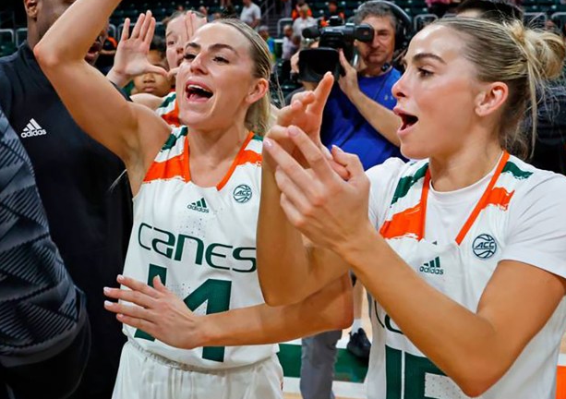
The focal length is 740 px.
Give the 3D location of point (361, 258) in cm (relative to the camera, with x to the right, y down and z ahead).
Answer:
(12, 9, 113)

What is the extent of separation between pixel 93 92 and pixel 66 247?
50 cm

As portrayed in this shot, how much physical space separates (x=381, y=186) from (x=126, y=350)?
2.81 feet

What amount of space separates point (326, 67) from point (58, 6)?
0.86m

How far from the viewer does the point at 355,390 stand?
13.1ft

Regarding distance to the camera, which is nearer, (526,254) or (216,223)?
(526,254)

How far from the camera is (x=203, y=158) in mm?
2107

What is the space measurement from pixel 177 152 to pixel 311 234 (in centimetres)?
103

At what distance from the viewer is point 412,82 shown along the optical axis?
159 cm

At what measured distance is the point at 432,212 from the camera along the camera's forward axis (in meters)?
1.54

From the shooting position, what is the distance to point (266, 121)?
2315mm

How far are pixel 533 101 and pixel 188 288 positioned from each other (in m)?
0.98

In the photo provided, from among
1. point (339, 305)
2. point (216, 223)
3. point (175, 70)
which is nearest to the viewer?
point (339, 305)

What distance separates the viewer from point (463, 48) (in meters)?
1.59

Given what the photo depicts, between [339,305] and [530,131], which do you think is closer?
[339,305]

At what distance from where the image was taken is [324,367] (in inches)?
130

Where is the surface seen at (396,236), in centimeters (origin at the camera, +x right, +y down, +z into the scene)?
(24, 8, 155)

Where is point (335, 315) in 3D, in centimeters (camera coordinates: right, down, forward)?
(12, 25, 162)

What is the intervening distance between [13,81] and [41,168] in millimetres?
304

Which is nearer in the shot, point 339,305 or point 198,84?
point 339,305

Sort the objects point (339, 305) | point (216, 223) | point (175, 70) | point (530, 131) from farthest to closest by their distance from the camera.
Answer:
point (530, 131) > point (175, 70) > point (216, 223) > point (339, 305)

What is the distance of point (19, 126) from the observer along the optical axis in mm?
2226

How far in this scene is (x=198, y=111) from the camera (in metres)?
2.08
